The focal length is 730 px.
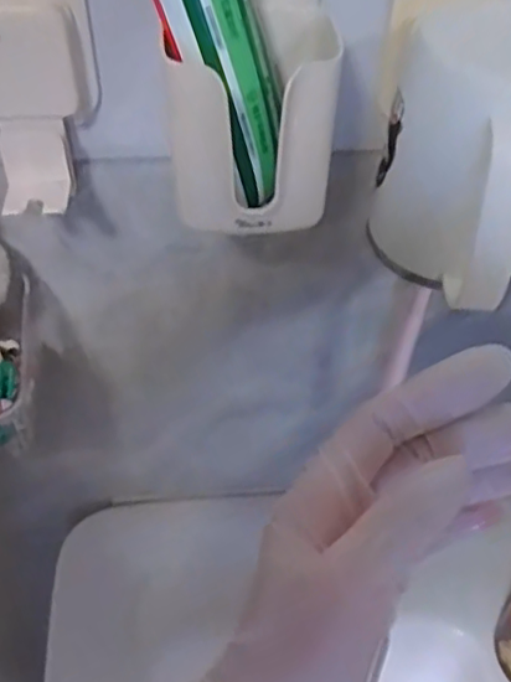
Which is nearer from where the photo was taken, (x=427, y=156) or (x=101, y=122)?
(x=427, y=156)

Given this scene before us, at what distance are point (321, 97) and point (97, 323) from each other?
0.243 metres

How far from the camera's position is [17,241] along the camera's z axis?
17.83 inches

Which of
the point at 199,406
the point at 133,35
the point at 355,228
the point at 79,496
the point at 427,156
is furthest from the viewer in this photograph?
the point at 79,496

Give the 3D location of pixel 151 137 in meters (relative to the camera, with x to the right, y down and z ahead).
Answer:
(-0.055, -0.108, 0.406)

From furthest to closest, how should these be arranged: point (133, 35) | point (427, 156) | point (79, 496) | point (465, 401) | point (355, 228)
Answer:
point (79, 496) > point (355, 228) > point (133, 35) > point (427, 156) > point (465, 401)

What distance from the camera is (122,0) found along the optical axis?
1.179 feet

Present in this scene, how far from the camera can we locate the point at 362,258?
0.480 metres

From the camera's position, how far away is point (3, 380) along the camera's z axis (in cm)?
44.3

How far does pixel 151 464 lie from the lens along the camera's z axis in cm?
62.6

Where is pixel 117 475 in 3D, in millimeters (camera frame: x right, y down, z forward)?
(-121, 118, 633)

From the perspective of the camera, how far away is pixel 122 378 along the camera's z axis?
1.798 feet

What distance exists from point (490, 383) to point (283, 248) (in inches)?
9.46

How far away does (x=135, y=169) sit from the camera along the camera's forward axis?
0.418m

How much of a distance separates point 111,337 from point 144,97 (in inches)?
7.07

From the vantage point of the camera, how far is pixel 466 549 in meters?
0.646

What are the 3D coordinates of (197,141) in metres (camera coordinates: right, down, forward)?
(-0.025, -0.086, 0.332)

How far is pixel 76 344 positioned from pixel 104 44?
212 millimetres

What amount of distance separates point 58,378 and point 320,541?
1.196 feet

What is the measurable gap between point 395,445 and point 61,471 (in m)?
0.434

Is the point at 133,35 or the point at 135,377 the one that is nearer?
the point at 133,35

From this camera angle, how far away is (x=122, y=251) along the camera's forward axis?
456 mm

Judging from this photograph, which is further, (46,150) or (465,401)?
(46,150)
